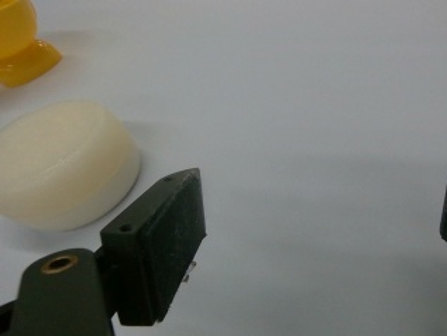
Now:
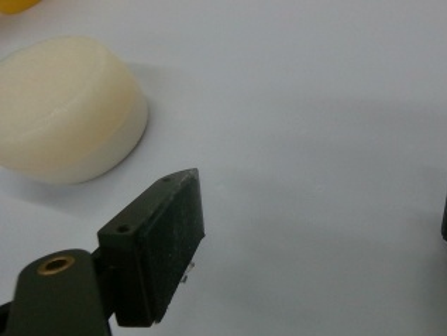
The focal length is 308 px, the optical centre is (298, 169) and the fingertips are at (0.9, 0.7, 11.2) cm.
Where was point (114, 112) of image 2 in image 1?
[111, 160]
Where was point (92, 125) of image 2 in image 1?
[91, 173]
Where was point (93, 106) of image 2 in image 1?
[93, 156]
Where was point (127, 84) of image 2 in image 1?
[123, 136]
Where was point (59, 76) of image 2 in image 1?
[63, 133]
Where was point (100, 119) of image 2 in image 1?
[98, 167]
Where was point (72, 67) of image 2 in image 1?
[75, 124]
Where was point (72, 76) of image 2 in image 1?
[75, 132]
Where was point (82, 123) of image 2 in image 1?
[82, 171]
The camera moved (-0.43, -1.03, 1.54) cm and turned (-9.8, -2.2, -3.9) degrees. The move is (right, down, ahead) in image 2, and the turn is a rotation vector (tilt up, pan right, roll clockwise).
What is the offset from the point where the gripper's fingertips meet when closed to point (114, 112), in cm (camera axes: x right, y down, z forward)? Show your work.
Match in image 1: (111, 160)
Lens distortion: small
Without the rotation = (111, 160) rotated by (9.8, 2.2, 3.9) degrees = (126, 95)
Shift in y = 95 − 112 = -17 px
Pixels from centre = 95 − 169 = -74 px
Depth = (focal length × move down − pixels from centre × move ahead) / shift = (308 × (-1.03) − (-74) × 1.54) / (-17) = (-317.24 − (-113.96)) / (-17) = -203.28 / (-17) = 12.0 cm
Right of the camera = (x − centre x) × depth / focal length = (114 − 298) × 12.0 / 308 = -7.2 cm
Down from the camera = (y − centre y) × depth / focal length = (112 − 169) × 12.0 / 308 = -2.2 cm
Offset = (right, down, depth) − fingertips = (-7.2, -2.2, 12.0) − (0.9, 0.7, 11.2) = (-8.1, -2.9, 0.8) cm
Is that point where the fingertips would close? no
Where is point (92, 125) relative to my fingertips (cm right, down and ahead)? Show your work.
Match in image 1: (91, 173)
Lens distortion: small
Without the rotation = (91, 173) rotated by (9.8, 2.2, 3.9) degrees = (107, 107)
Shift in y = 107 − 125 = -18 px
Pixels from centre = 107 − 169 = -62 px
Depth = (focal length × move down − pixels from centre × move ahead) / shift = (308 × (-1.03) − (-62) × 1.54) / (-18) = (-317.24 − (-95.48)) / (-18) = -221.76 / (-18) = 12.3 cm
Right of the camera = (x − centre x) × depth / focal length = (92 − 298) × 12.3 / 308 = -8.2 cm
Down from the camera = (y − centre y) × depth / focal length = (125 − 169) × 12.3 / 308 = -1.8 cm
Offset = (right, down, depth) − fingertips = (-8.2, -1.8, 12.3) − (0.9, 0.7, 11.2) = (-9.1, -2.5, 1.1) cm
Is that point where the fingertips would close? no
